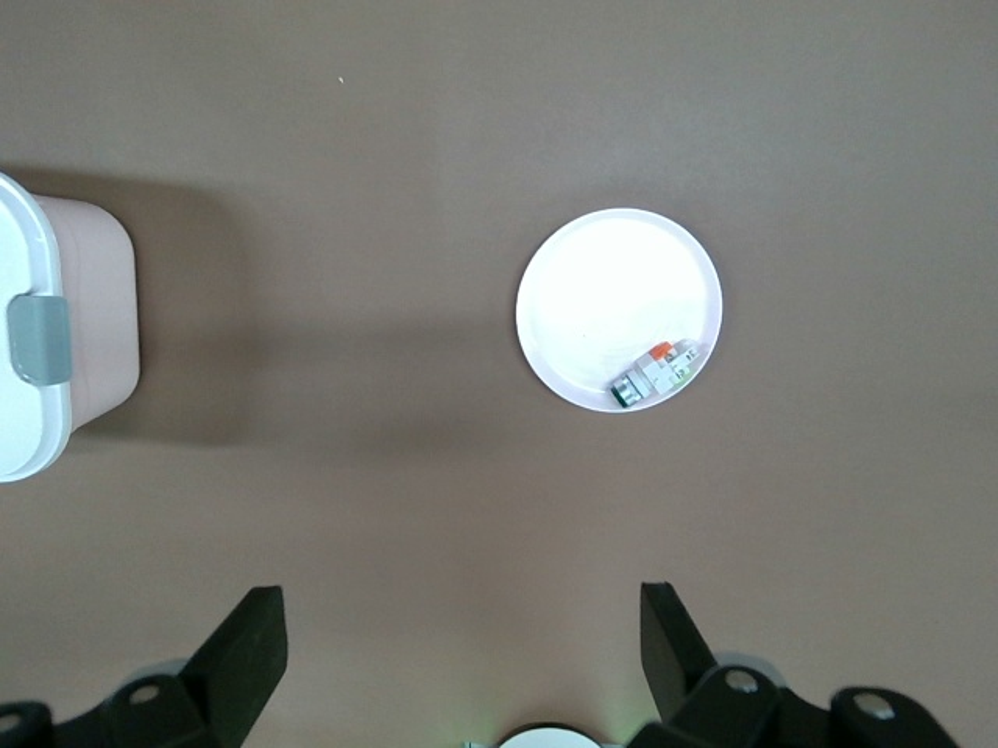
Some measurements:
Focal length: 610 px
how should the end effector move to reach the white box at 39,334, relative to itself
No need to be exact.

left 31 centimeters, up 6 centimeters, forward 27 centimeters

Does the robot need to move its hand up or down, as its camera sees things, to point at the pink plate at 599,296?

up

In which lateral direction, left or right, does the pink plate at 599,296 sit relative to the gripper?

right

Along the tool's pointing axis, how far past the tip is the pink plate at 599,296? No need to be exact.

40 centimeters

